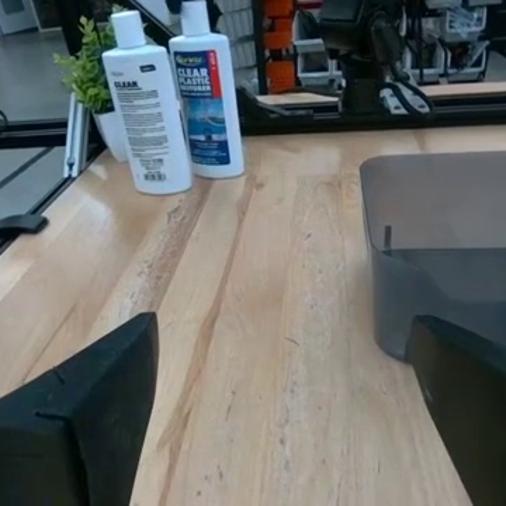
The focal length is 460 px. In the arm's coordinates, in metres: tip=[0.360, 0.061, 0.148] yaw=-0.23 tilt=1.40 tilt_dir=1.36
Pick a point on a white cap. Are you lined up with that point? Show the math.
White cap: at (125, 20)
Going straight down, the gripper lands: below the picture
Offset right in the picture: about -0.116 m
Offset up in the picture: about 0.383 m
Picture right, in the arm's axes = (cos(yaw), sin(yaw)) = (cos(-0.23), sin(-0.23)) = (0.974, -0.228)
Picture up, in the arm's axes = (-sin(yaw), cos(yaw)) = (0.228, 0.974)
Move = offset right * picture right + offset up * picture up = -0.116 * (0.974, -0.228) + 0.383 * (0.228, 0.974) = (-0.026, 0.399) m
Goal = tip + move = (0.360, 0.061) + (-0.026, 0.399) = (0.334, 0.460) m
Length of the move = sqrt((-0.026)^2 + 0.399^2) = 0.400 m
Lined up (within 0.02 m)? 0.400 >= 0.02, so no
